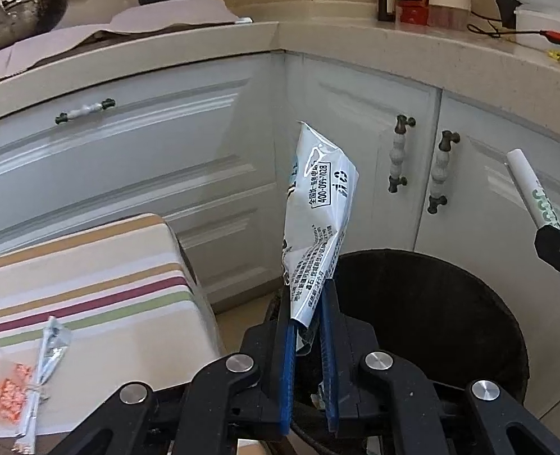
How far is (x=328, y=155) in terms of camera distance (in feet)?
0.46

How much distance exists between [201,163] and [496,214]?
1.874 ft

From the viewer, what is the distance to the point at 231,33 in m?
0.58

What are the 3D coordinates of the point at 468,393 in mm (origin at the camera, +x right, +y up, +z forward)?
(41, -38, 62)

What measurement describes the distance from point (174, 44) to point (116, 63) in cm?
11.1

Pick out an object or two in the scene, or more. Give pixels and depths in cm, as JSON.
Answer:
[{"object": "crumpled silver wrapper", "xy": [319, 219], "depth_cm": 12.8}, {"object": "striped table", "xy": [106, 277], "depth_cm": 29.6}, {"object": "thin silver strip", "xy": [41, 372], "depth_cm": 19.2}, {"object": "black trash bin", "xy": [459, 315], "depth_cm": 37.1}, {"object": "corner counter", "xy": [499, 57], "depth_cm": 25.8}]

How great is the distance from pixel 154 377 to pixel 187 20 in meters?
0.62

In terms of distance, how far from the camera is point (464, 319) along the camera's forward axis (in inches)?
14.39

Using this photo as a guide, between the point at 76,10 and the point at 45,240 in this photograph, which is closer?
the point at 45,240

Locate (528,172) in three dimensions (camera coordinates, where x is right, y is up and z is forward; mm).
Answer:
(142, 30, 158)

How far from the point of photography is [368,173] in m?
0.56

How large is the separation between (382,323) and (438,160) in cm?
22.5

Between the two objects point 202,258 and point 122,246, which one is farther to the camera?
point 202,258

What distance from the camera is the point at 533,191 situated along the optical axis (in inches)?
6.03

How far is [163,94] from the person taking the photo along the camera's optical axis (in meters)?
0.59

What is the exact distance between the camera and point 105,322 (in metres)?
0.25

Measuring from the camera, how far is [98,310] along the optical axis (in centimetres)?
26.1

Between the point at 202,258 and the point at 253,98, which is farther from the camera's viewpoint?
the point at 202,258
